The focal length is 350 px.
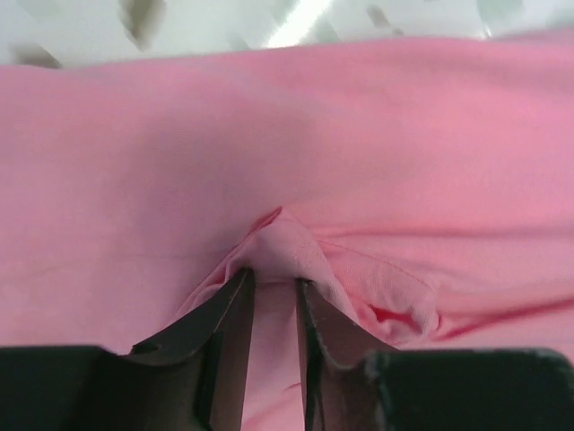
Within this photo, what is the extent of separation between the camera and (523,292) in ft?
0.520

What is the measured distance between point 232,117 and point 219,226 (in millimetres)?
44

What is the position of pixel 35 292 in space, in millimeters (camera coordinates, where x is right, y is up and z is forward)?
(-107, -31, 144)

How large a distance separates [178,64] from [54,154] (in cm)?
5.8

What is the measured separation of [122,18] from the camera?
0.120 m

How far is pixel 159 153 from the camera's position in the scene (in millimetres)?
134

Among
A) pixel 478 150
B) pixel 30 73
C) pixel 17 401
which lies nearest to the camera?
pixel 17 401

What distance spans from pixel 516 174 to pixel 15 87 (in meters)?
0.197

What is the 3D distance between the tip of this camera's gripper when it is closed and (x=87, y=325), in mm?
83

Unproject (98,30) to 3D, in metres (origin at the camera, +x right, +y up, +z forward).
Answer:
(-0.068, 0.066, 0.121)

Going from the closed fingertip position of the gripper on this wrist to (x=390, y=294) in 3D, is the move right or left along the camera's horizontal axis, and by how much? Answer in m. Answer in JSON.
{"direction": "right", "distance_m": 0.050}

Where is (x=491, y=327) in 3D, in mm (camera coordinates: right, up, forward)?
(94, -51, 164)

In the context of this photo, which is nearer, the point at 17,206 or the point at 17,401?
the point at 17,401

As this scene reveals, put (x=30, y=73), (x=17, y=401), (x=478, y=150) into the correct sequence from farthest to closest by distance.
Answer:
1. (x=478, y=150)
2. (x=30, y=73)
3. (x=17, y=401)

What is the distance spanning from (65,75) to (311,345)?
4.93 inches

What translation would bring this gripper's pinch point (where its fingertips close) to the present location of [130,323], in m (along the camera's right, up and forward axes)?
(-0.062, -0.021, 0.001)

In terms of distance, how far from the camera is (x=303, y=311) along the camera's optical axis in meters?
0.097

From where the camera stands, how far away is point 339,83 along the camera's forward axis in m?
0.134

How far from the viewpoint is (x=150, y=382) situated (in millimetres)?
41

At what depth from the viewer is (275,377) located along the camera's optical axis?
0.152 metres

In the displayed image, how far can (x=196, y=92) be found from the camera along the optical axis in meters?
0.130

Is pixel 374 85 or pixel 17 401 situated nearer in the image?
pixel 17 401

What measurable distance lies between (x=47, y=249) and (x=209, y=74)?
0.094 m

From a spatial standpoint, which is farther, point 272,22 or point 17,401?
point 272,22

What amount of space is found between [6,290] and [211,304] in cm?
10.2

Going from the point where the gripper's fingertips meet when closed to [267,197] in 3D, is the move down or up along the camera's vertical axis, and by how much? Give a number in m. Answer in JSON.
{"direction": "up", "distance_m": 0.033}

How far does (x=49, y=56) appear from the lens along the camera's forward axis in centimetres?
12.2
